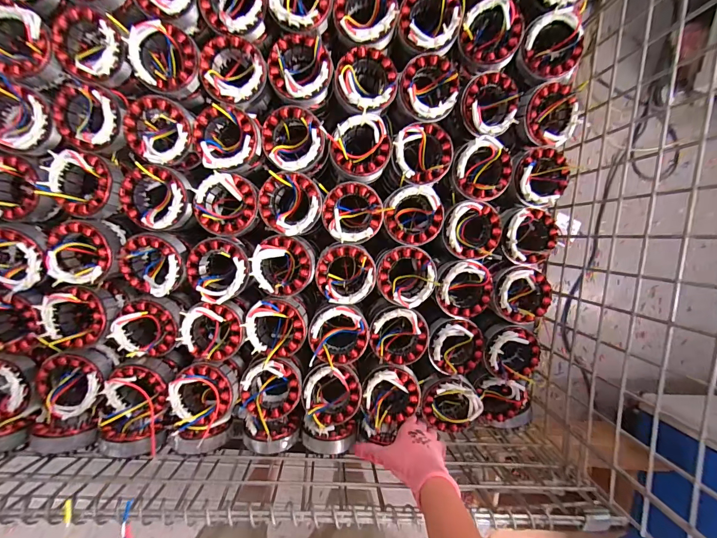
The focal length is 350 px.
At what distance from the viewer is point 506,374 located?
53.7 cm

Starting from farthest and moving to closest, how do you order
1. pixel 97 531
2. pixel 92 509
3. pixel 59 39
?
pixel 97 531, pixel 59 39, pixel 92 509

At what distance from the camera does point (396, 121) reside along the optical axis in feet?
1.82

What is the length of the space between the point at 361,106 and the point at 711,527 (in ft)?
1.95

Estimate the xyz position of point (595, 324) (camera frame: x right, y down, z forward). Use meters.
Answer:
(0.632, 0.148, 0.931)

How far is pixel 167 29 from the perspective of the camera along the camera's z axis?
1.486 feet

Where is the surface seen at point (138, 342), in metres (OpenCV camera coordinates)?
(-0.320, 0.106, 0.504)

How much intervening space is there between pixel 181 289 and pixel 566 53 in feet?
2.20

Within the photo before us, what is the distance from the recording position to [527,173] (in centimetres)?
51.0

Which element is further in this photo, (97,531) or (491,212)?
(97,531)

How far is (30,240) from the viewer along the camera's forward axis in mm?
457

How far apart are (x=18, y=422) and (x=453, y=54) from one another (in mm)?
828

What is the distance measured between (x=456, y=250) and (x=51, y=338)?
1.872 feet

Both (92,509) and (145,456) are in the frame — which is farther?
(145,456)

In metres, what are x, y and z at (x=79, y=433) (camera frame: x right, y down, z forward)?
(-0.384, 0.227, 0.478)

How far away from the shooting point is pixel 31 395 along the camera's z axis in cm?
47.4

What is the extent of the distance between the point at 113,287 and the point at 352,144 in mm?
425

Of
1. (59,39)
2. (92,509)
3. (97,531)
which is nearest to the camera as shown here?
(92,509)

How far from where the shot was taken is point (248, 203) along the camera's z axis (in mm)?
483

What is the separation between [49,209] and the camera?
480 millimetres

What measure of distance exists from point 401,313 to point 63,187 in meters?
0.49

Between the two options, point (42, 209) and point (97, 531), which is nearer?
point (42, 209)

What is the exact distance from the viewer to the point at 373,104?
0.48 metres
